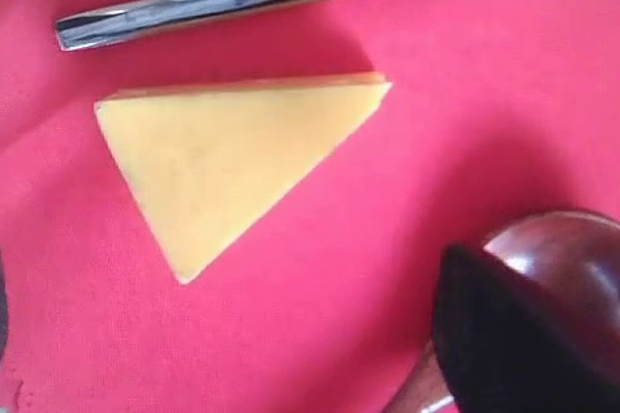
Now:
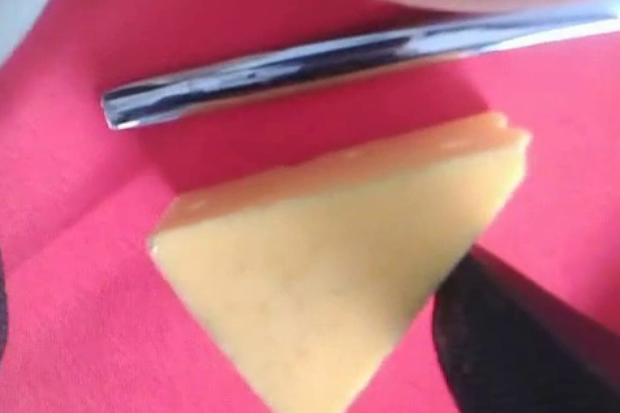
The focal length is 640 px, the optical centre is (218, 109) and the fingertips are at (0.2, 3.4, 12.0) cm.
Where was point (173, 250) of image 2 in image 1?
[116, 117]
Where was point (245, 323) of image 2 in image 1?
[158, 185]
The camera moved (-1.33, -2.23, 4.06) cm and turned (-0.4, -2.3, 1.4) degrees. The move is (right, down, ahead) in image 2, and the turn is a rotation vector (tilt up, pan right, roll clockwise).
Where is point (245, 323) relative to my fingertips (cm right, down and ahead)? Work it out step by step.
In image 1: (158, 185)
Lens distortion: small
Without the rotation = (158, 185) rotated by (0.4, 2.3, -1.4) degrees = (186, 181)
Parallax in y = 181 - 323 = -142 px
Pixels from centre = 181 - 109 = 72 px
Depth = (focal length * move down - pixels from centre * move ahead) / parallax = (640 * (-2.23) - 72 * 4.06) / (-142) = (-1427.2 - 292.32) / (-142) = -1719.52 / (-142) = 12.1 cm
Right of the camera = (x - centre x) * depth / focal length = (245 - 218) * 12.1 / 640 = 0.5 cm
Down from the camera = (y - centre y) * depth / focal length = (323 - 109) * 12.1 / 640 = 4.0 cm
From the fingertips = (right, down, depth) - fingertips = (0.5, 4.0, 12.1) - (0.2, 3.4, 12.0) = (0.3, 0.6, 0.1) cm
Between the fingers? yes
